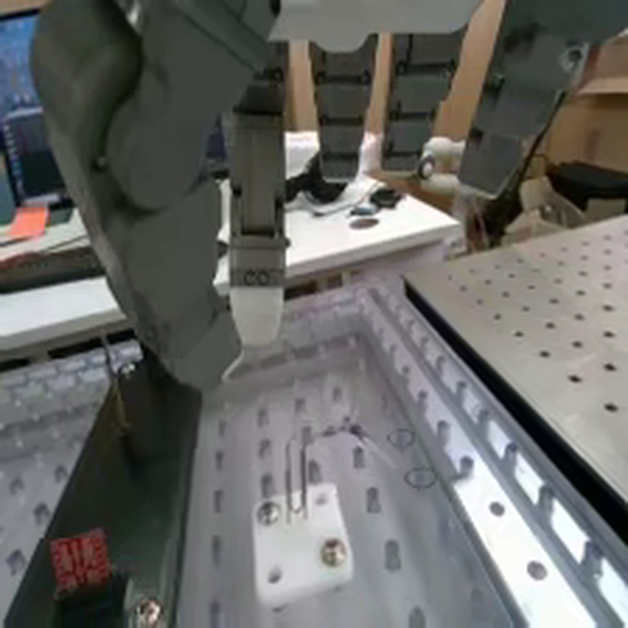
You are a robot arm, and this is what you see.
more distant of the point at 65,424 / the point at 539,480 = point at 65,424
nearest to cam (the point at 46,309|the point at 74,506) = point at 74,506
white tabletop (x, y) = 335,231
